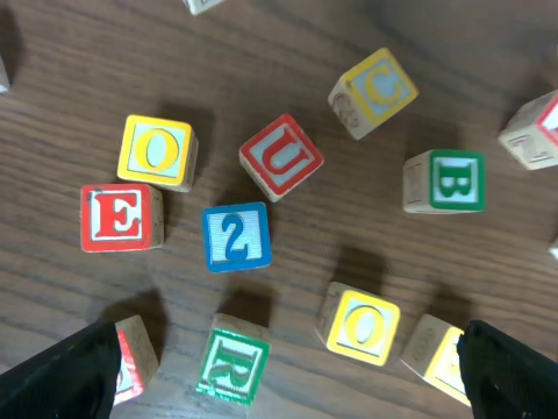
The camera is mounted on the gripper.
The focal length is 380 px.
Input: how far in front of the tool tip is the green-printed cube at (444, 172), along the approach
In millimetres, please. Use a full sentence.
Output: Along the tool axis, the green-printed cube at (444, 172) sits beyond the tool tip by 104mm.
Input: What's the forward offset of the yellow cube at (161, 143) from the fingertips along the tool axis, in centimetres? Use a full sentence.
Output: The along-axis distance from the fingertips to the yellow cube at (161, 143) works out to 9.6cm.
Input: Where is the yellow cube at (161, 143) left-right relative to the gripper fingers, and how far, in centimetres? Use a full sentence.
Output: Measured left/right from the fingertips, the yellow cube at (161, 143) sits 5.6cm left.
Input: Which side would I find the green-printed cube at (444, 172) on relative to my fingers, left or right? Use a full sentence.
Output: To line up with the green-printed cube at (444, 172), the gripper must shift right.
